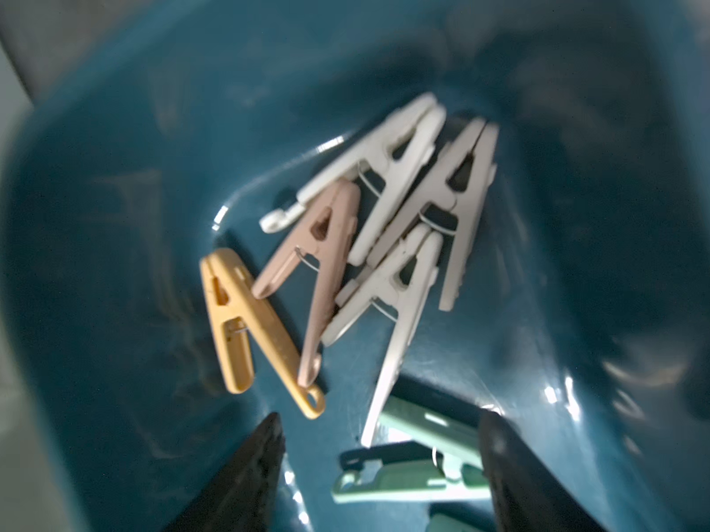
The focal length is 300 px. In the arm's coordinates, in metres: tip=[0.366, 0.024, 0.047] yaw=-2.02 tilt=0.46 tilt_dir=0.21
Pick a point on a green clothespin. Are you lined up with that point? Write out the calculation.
Green clothespin: at (414, 481)
Spot straight below the gripper: (391, 396)
Offset right in the image ≈ 0.009 m
Offset up in the image ≈ -0.035 m
Image right, in the arm's axes = (cos(yaw), sin(yaw)) = (cos(-2.02), sin(-2.02)) = (-0.434, -0.901)
Image up, in the arm's axes = (-sin(yaw), cos(yaw)) = (0.901, -0.434)
Move = offset right · image right + offset up · image up = 0.009 · (-0.434, -0.901) + (-0.035) · (0.901, -0.434) = (-0.035, 0.007) m
Goal = tip + move = (0.366, 0.024) + (-0.035, 0.007) = (0.331, 0.031) m
Distance to move = √((-0.035)² + 0.007²) = 0.036 m
Lined up (within 0.02 m)? 0.036 ≥ 0.02, so no
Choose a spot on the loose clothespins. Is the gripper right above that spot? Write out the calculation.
Loose clothespins: at (410, 156)
Spot straight below the gripper: (391, 396)
Offset right in the image ≈ 0.007 m
Offset up in the image ≈ 0.082 m
Image right, in the arm's axes = (cos(yaw), sin(yaw)) = (cos(-2.02), sin(-2.02)) = (-0.434, -0.901)
Image up, in the arm's axes = (-sin(yaw), cos(yaw)) = (0.901, -0.434)
Move = offset right · image right + offset up · image up = 0.007 · (-0.434, -0.901) + 0.082 · (0.901, -0.434) = (0.071, -0.042) m
Goal = tip + move = (0.366, 0.024) + (0.071, -0.042) = (0.437, -0.018) m
Distance to move = √(0.071² + (-0.042)²) = 0.082 m
Lined up (within 0.02 m)? 0.082 ≥ 0.02, so no
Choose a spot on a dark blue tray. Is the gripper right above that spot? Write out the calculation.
Dark blue tray: at (119, 231)
Spot straight below the gripper: (391, 396)
Offset right in the image ≈ -0.091 m
Offset up in the image ≈ 0.058 m
Image right, in the arm's axes = (cos(yaw), sin(yaw)) = (cos(-2.02), sin(-2.02)) = (-0.434, -0.901)
Image up, in the arm's axes = (-sin(yaw), cos(yaw)) = (0.901, -0.434)
Move = offset right · image right + offset up · image up = -0.091 · (-0.434, -0.901) + 0.058 · (0.901, -0.434) = (0.092, 0.057) m
Goal = tip + move = (0.366, 0.024) + (0.092, 0.057) = (0.458, 0.081) m
Distance to move = √(0.092² + 0.057²) = 0.108 m
Lined up (within 0.02 m)? 0.108 ≥ 0.02, so no
